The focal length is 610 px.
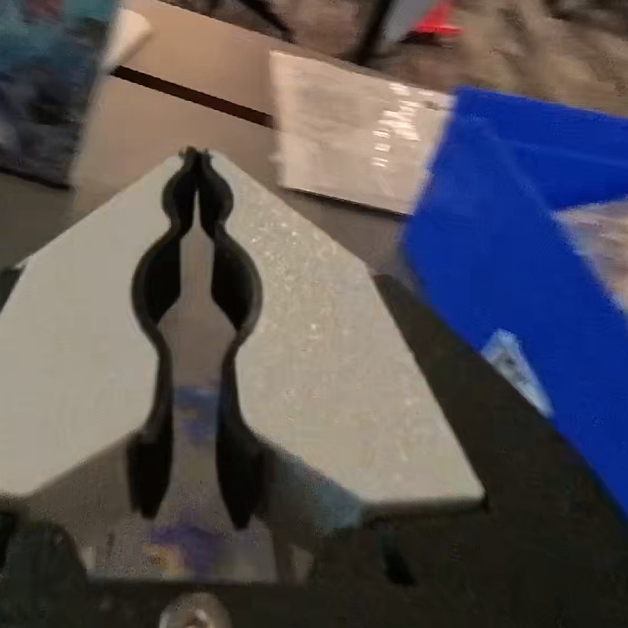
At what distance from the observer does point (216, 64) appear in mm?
493

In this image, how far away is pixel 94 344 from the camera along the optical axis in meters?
0.08

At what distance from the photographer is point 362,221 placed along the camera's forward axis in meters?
0.40

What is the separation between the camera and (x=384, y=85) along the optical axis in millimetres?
559

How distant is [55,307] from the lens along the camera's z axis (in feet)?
0.27

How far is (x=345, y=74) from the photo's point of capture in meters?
0.55

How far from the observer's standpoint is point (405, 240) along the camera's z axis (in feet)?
1.29

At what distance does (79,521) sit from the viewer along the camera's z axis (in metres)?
0.07
